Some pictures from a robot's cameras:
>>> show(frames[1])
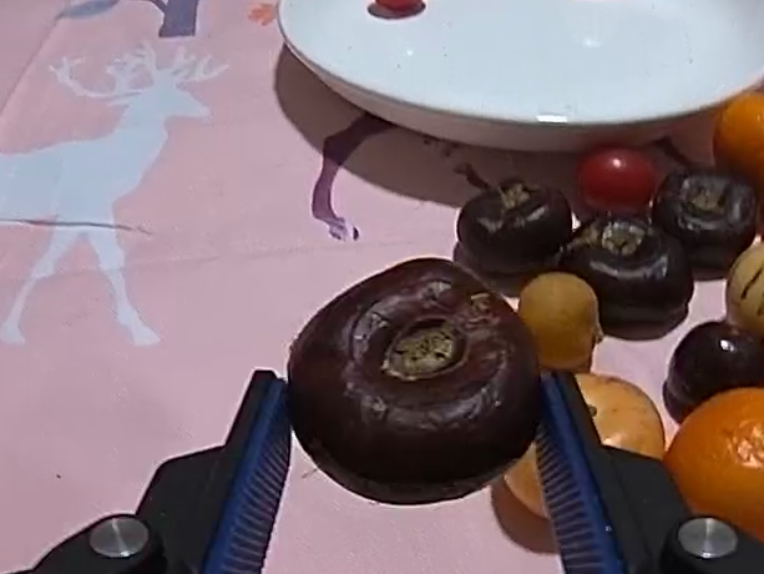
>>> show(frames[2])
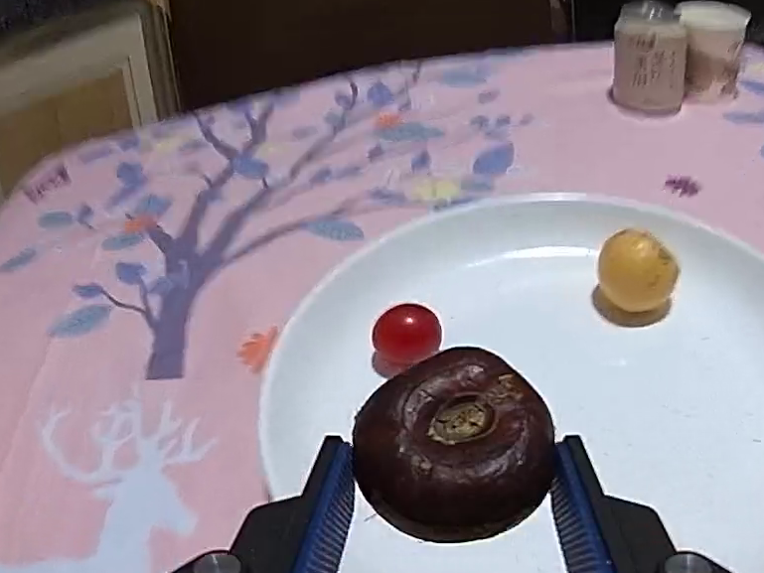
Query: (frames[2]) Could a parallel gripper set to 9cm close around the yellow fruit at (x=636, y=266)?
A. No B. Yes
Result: B
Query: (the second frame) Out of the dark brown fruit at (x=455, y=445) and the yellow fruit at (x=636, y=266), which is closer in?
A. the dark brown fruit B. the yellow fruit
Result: A
